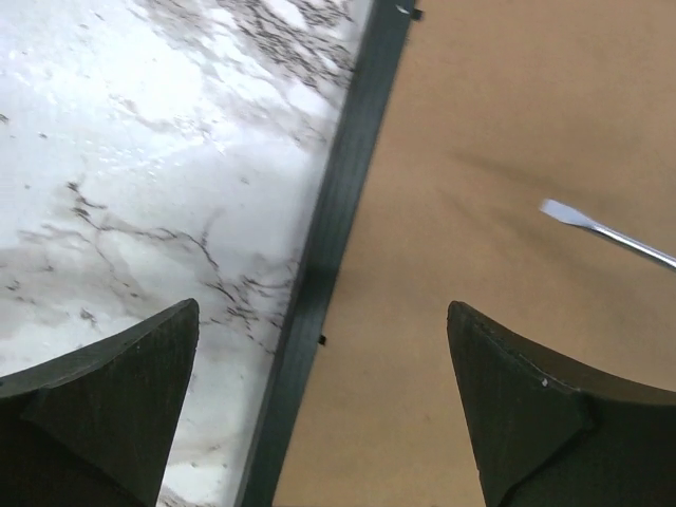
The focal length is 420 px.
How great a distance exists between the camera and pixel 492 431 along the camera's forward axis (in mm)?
106

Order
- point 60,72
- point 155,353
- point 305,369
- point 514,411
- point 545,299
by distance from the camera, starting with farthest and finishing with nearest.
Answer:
point 545,299 > point 305,369 > point 60,72 > point 155,353 > point 514,411

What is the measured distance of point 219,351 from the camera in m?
0.192

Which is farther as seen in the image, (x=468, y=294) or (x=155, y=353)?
(x=468, y=294)

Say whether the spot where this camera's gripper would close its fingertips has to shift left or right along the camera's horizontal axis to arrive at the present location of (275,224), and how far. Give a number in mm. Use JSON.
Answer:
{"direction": "left", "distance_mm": 23}

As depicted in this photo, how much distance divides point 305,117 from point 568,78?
0.132 m

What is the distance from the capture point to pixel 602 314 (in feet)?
0.792

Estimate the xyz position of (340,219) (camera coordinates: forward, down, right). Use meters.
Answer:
(0.184, -0.017, 0.000)

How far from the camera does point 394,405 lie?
0.213 meters

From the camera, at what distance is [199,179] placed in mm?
174

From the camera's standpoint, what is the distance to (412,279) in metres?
0.201

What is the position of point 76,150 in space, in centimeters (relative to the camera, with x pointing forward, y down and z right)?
(16.0, -4.2, -10.3)

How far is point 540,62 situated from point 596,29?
0.117 ft

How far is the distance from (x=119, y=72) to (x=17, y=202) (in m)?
0.064

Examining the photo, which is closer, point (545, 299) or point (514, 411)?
point (514, 411)

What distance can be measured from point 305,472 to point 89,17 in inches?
8.58

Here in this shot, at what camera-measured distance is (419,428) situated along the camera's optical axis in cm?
22.1

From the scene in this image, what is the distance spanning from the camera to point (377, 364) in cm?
20.5

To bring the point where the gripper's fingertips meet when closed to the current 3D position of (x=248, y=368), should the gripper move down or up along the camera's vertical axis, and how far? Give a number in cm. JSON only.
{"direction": "down", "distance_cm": 3.4}

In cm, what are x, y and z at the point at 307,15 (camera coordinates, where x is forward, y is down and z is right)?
(17.3, -10.2, -1.4)

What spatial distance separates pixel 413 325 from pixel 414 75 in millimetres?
116

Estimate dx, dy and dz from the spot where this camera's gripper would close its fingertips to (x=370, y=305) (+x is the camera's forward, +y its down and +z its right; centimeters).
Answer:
(4.8, 0.4, 2.0)

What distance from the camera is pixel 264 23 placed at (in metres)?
0.169

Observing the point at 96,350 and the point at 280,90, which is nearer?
the point at 96,350

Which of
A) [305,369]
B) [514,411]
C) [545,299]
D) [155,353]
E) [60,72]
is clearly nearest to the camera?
[514,411]

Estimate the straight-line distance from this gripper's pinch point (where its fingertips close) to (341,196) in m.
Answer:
0.056

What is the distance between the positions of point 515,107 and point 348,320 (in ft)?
0.425
